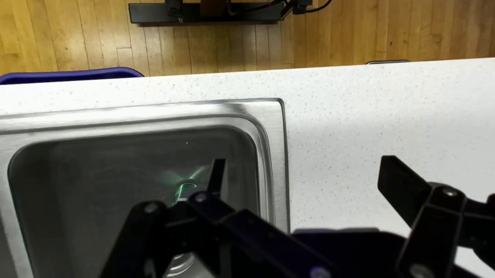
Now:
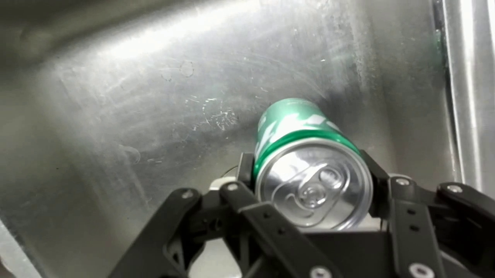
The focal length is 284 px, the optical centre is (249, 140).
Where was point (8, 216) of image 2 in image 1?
[30, 247]
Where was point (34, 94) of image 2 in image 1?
[49, 171]
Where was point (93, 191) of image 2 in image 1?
[65, 232]
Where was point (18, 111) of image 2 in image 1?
[41, 183]
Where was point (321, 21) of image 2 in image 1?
hidden
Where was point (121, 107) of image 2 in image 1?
[99, 183]
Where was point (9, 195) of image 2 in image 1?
[32, 235]
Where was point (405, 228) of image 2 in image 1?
on the gripper
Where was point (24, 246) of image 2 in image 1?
[33, 265]
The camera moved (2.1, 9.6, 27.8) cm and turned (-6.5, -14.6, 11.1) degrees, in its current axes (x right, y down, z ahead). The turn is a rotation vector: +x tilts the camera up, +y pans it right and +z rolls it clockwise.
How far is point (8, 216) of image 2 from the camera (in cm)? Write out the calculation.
Match in image 1: (30, 247)
Lens distortion: small
Without the rotation = (30, 247) rotated by (6.5, 14.6, -11.1) degrees = (150, 227)
Shift in x = 150 - 8 = 142 px
Pixels from centre = 150 - 249 = -99 px
Depth = (focal length * move right - pixels from centre * move ahead) / shift = (284 * 2.1 - (-99) * 27.8) / 142 = (596.4 - (-2752.2)) / 142 = 3348.6 / 142 = 23.6 cm
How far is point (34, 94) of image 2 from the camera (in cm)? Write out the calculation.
Match in image 1: (49, 171)
Lens distortion: small
Without the rotation = (49, 171) rotated by (6.5, 14.6, -11.1) degrees = (149, 163)
Shift in x = 149 - 34 = 115 px
Pixels from centre = 149 - 249 = -100 px
Depth = (focal length * move right - pixels from centre * move ahead) / shift = (284 * 2.1 - (-100) * 27.8) / 115 = (596.4 - (-2780)) / 115 = 3376.4 / 115 = 29.4 cm
